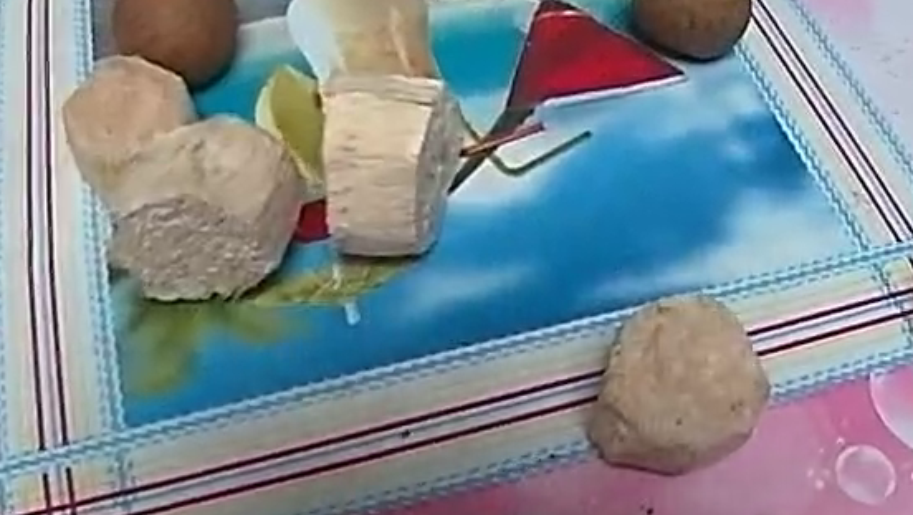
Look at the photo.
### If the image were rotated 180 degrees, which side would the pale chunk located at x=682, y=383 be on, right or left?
Left

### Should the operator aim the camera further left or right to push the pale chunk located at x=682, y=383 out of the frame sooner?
Left

